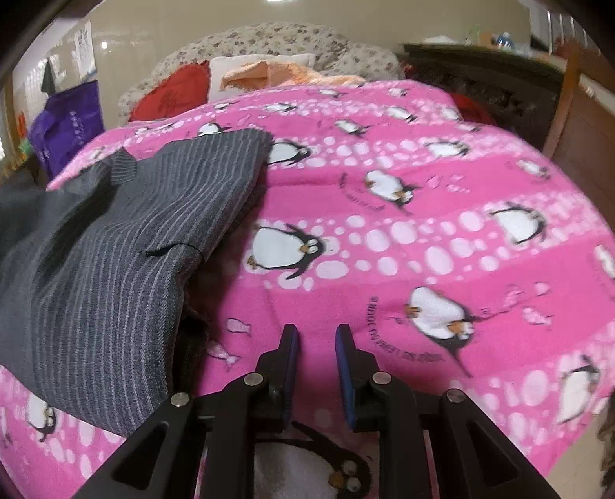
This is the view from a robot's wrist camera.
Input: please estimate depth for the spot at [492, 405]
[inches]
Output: Somewhere near 2.9 in.
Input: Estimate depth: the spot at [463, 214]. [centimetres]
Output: I'd estimate 16.5 cm.
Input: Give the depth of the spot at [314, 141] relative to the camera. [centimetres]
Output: Around 25.5 cm.
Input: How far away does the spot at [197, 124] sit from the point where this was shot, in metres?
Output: About 0.291 m.
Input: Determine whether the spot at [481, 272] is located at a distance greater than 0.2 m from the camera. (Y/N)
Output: N
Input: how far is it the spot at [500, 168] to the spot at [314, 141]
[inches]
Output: Approximately 8.2 in.
